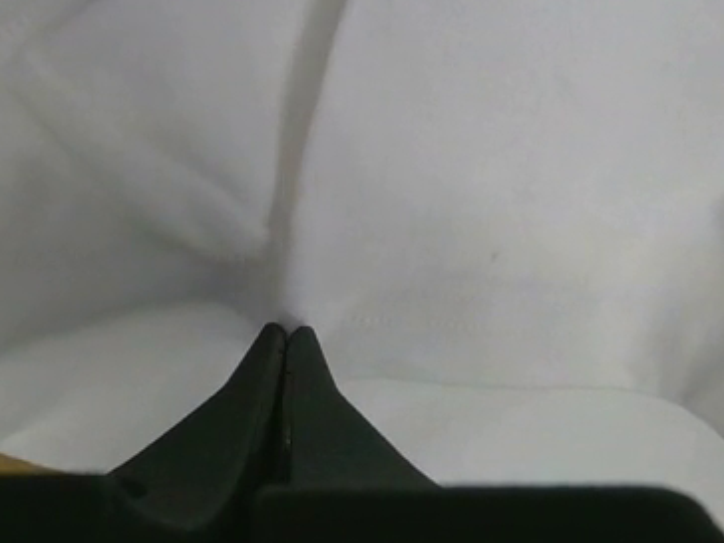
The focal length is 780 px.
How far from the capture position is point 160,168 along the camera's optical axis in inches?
5.22

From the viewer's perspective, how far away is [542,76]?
0.148m

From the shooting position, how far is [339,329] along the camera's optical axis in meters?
0.160

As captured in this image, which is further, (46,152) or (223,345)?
(223,345)

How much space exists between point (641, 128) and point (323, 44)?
0.228ft

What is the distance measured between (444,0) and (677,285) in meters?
0.089

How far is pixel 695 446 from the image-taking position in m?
0.215

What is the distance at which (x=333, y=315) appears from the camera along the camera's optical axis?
0.518 feet

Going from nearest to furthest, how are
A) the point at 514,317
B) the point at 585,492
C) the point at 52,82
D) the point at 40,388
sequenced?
the point at 585,492 < the point at 52,82 < the point at 40,388 < the point at 514,317

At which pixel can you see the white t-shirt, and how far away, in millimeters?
(573, 58), 148 millimeters

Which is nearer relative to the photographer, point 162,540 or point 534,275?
point 162,540

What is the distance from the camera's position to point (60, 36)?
0.392 feet

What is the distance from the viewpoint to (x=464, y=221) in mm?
158

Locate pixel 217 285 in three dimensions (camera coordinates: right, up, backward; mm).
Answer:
(-28, -3, -152)

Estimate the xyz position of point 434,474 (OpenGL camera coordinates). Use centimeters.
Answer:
(1.8, -5.0, -19.5)

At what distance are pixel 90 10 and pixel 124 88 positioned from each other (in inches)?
0.51

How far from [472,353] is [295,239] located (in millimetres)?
51

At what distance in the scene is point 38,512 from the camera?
1.28 inches
